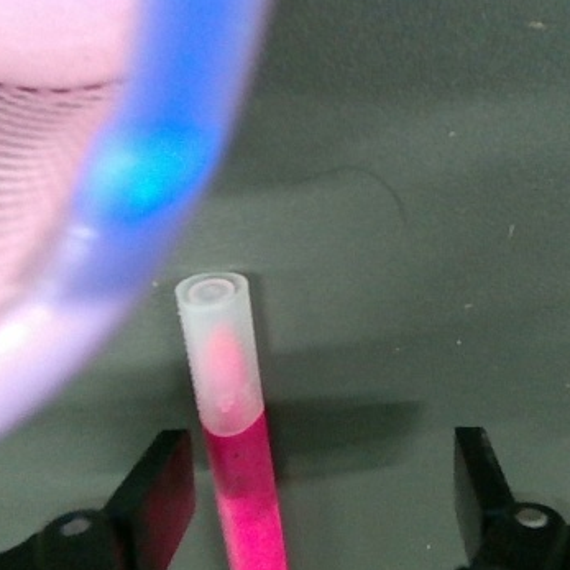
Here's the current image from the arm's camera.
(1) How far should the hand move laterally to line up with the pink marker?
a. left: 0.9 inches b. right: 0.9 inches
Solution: a. left: 0.9 inches
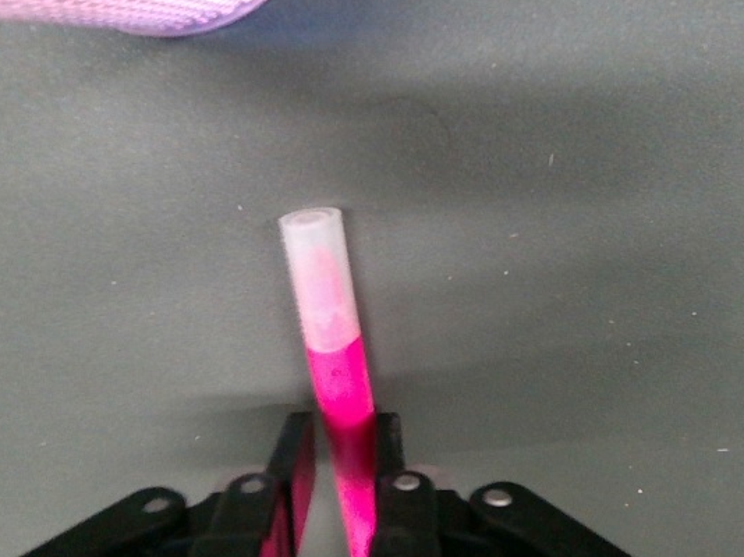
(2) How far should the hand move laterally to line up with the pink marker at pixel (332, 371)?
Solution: Left: 0.1 inches
